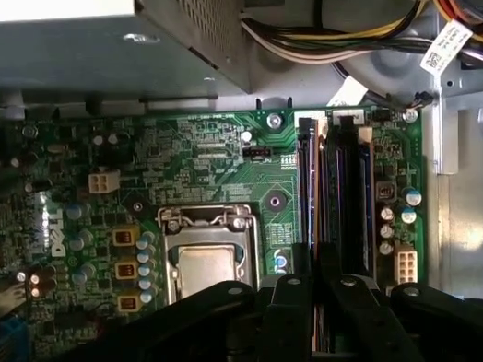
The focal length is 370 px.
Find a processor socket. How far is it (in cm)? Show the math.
Pixel: (212, 242)
Endpoints: (165, 255), (258, 244)
Span in pixels = sqrt((258 - 165)^2 + (255 - 244)^2) = 94 px
True span ≈ 5.0 cm
Distance = focal length * true span / span in pixels = 370 * 5.0 / 94 = 19.7 cm
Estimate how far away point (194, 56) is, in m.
0.086
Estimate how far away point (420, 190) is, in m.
0.198
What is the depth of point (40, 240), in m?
0.200
